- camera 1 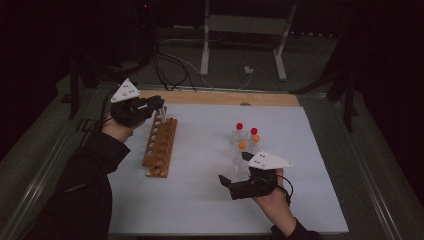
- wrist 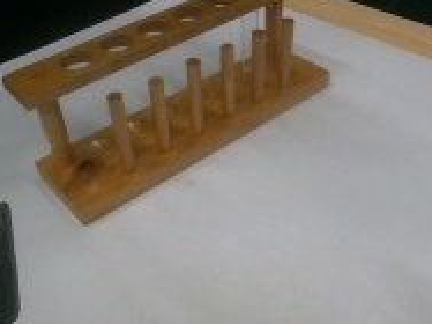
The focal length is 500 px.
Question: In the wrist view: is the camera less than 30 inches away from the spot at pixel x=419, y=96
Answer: Yep

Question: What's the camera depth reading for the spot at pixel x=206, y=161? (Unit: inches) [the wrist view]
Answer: 14.6

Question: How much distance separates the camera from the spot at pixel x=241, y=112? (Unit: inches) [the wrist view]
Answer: 15.3

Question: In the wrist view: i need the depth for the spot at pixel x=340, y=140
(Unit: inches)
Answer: 15.0

